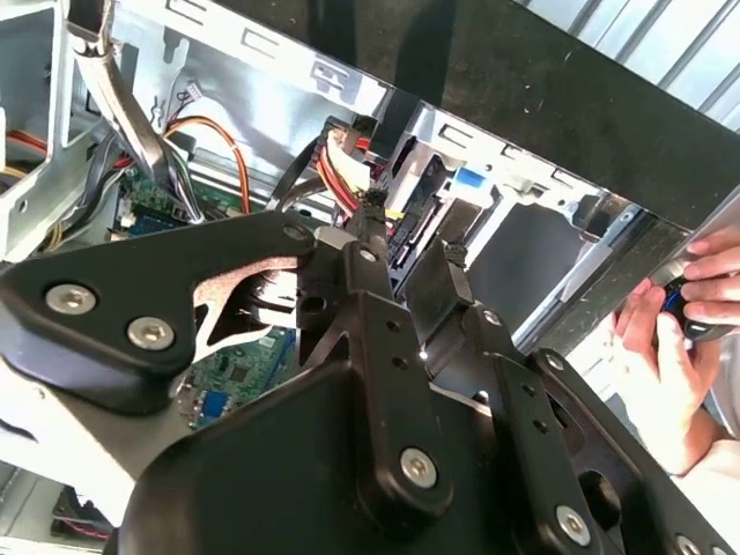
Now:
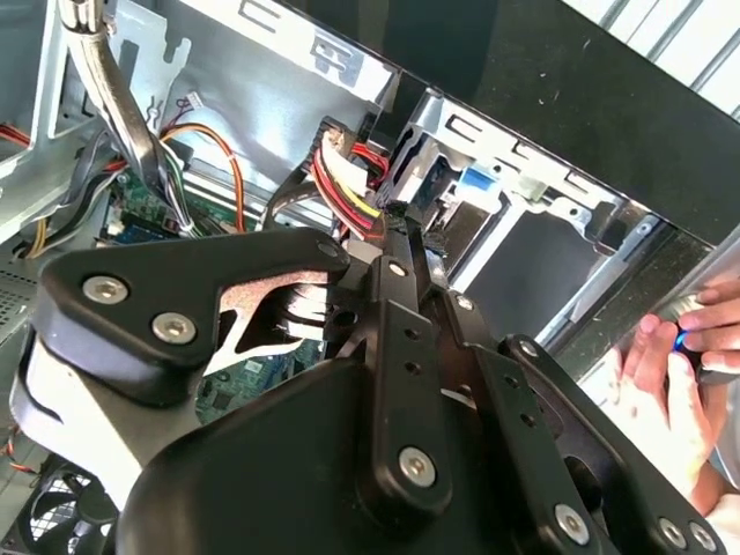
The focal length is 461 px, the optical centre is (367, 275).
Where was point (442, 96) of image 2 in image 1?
[434, 109]
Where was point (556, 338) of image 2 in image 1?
[548, 316]
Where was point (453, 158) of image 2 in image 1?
[447, 160]
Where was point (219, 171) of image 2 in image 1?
[221, 159]
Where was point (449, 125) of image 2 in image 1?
[441, 133]
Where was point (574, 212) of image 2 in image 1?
[562, 202]
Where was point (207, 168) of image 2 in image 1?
[210, 156]
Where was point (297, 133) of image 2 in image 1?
[298, 118]
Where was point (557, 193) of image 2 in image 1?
[545, 188]
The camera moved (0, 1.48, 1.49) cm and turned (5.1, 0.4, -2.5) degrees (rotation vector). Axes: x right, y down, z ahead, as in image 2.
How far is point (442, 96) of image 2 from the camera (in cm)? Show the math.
Match in image 1: (434, 109)
Lens distortion: small
Corrected for the turn = (434, 109) rotated by (-5.1, -0.4, 2.5) degrees = (435, 157)
Parallax in y = 157 − 96 = 61 px
Pixels from centre = 157 − 275 = -118 px
Depth = (focal length × move down − pixels from centre × move ahead) ÷ parallax = (461 × 1.48 − (-118) × 1.49) ÷ 61 = (682.28 − (-175.82)) ÷ 61 = 858.1 ÷ 61 = 14.1 cm
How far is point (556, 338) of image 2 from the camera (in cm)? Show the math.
Match in image 1: (548, 316)
Lens distortion: small
Corrected for the turn = (548, 316) rotated by (-5.1, -0.4, 2.5) degrees = (544, 366)
Parallax in y = 366 − 338 = 28 px
Pixels from centre = 366 − 275 = 91 px
Depth = (focal length × move down − pixels from centre × move ahead) ÷ parallax = (461 × 1.48 − 91 × 1.49) ÷ 28 = (682.28 − 135.59) ÷ 28 = 546.69 ÷ 28 = 19.5 cm
